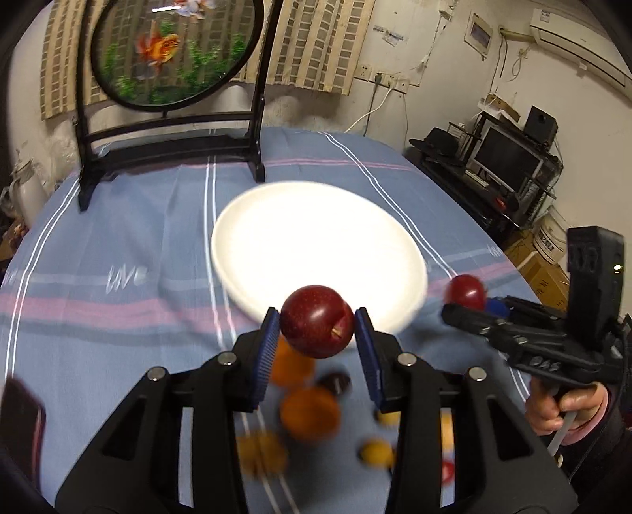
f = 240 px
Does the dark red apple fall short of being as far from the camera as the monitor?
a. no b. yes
b. yes
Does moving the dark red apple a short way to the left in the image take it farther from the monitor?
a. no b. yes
b. yes
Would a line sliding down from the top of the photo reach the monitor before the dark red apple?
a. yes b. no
a. yes
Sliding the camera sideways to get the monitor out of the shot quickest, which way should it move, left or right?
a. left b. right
a. left
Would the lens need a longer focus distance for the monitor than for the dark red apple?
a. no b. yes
b. yes
